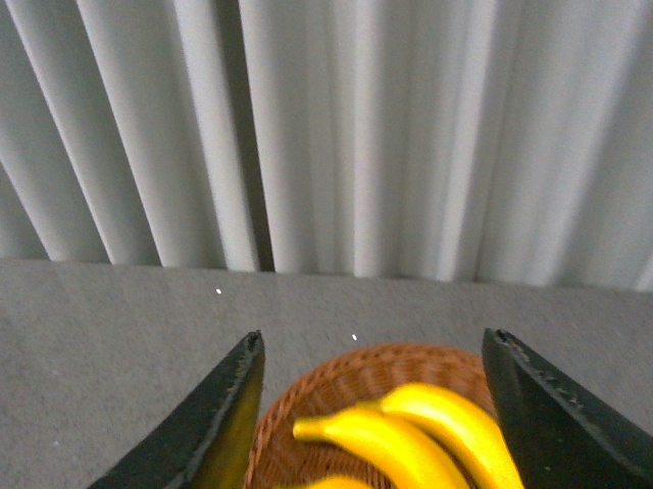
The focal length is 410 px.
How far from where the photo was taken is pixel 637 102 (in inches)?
17.04

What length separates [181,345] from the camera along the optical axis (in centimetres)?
47.1

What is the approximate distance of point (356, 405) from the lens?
354mm

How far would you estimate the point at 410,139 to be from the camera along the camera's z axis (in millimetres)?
491

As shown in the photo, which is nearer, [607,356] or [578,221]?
[607,356]

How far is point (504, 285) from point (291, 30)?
1.366 feet

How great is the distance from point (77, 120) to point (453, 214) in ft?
1.60

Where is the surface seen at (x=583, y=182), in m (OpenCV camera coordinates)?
(0.301, -0.079, 0.474)

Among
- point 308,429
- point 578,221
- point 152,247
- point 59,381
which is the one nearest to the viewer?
point 308,429

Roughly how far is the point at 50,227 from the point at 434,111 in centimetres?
56.9

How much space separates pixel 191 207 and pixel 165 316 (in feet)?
0.54

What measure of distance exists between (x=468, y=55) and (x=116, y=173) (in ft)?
1.54

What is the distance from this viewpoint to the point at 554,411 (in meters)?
0.07

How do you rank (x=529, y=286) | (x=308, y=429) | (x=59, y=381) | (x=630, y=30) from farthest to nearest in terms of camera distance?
(x=529, y=286), (x=59, y=381), (x=630, y=30), (x=308, y=429)

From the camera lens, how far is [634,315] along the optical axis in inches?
19.39

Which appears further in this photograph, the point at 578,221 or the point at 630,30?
the point at 578,221

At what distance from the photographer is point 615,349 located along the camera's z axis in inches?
17.57

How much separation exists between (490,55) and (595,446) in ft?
1.39

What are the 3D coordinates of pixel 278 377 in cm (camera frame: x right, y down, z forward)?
(-5.2, 13.4, 42.5)

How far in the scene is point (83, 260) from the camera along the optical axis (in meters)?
0.64

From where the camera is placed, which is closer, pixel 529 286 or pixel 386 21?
pixel 386 21

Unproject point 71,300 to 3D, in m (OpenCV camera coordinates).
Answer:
(-0.349, 0.069, 0.551)

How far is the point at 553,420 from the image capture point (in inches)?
2.91
